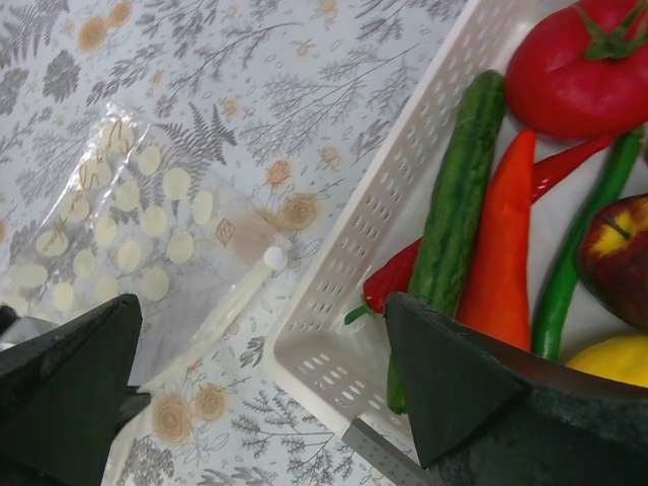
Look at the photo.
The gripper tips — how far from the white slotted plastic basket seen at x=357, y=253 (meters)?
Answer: 0.153 m.
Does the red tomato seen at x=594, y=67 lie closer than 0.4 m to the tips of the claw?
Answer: Yes.
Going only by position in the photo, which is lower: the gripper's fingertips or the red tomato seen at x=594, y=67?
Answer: The gripper's fingertips.
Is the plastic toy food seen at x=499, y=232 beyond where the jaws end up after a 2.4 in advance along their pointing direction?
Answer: Yes.
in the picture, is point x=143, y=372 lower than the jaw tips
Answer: Yes.
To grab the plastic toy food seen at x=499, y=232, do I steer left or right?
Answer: Right.
